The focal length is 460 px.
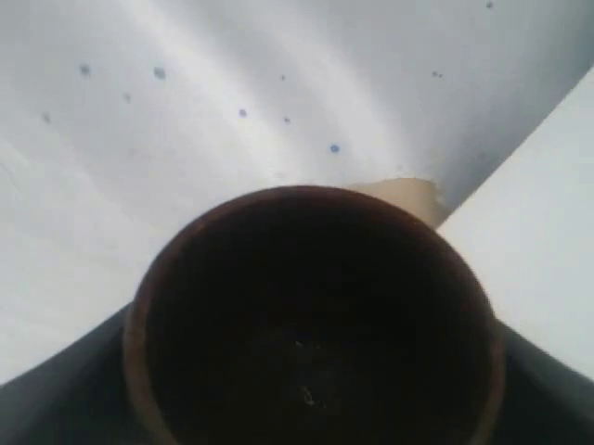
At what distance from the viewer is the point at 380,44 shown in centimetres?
40.8

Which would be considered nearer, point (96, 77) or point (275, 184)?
point (96, 77)

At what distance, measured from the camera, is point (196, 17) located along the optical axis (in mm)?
373

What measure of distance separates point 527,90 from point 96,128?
417 millimetres

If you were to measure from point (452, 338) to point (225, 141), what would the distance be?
36.9cm

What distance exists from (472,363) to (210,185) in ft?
1.336

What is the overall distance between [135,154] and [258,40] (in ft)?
0.537

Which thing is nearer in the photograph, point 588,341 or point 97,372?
point 97,372

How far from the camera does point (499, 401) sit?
0.088 metres

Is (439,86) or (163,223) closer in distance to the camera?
(439,86)

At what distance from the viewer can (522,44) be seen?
0.429 metres

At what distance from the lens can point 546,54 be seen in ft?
1.438

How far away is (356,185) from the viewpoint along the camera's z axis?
50.1 cm

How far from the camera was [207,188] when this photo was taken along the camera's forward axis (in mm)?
482

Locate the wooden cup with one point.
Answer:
(312, 325)

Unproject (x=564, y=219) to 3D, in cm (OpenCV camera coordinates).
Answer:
(22.3, 1.4, 38.3)

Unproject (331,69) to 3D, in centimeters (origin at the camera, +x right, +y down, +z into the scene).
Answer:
(3.3, -12.1, 41.5)

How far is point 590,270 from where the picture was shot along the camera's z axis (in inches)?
13.72
